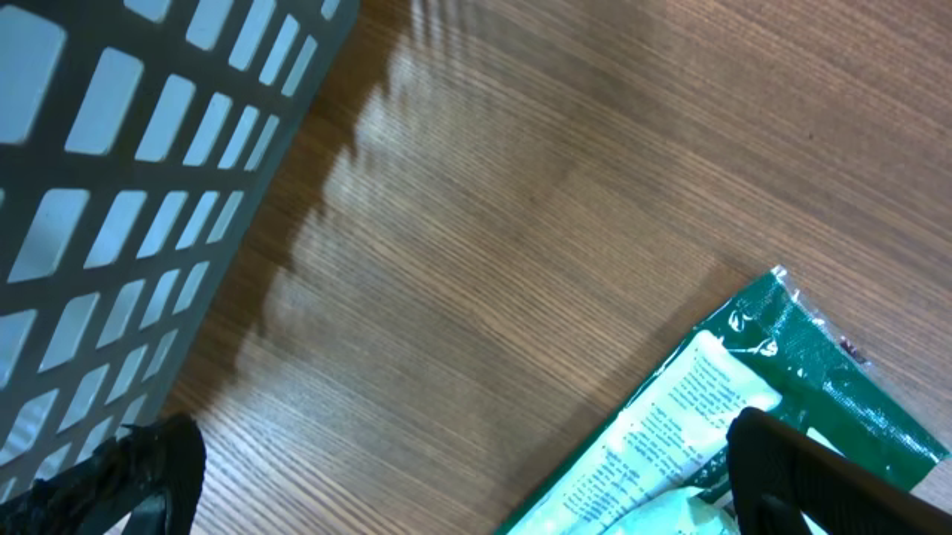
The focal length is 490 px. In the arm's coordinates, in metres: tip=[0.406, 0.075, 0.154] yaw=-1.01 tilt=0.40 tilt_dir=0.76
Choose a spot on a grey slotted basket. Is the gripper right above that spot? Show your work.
Grey slotted basket: pixel (159, 88)
Going straight down, the gripper lands at: (501, 310)
Offset right in the picture ≈ -0.097 m
Offset up in the picture ≈ 0.082 m
Picture right, in the arm's axes = (cos(yaw), sin(yaw)) = (cos(-1.01), sin(-1.01)) = (0.532, -0.847)
Picture up, in the arm's axes = (-sin(yaw), cos(yaw)) = (0.847, 0.532)
Move = offset right × picture right + offset up × picture up = -0.097 × (0.532, -0.847) + 0.082 × (0.847, 0.532) = (0.018, 0.126) m
New position = tip + move = (0.406, 0.075) + (0.018, 0.126) = (0.424, 0.201) m
Distance to move = √(0.018² + 0.126²) = 0.127 m
Lined up (within 0.02 m)? 0.127 ≥ 0.02, so no
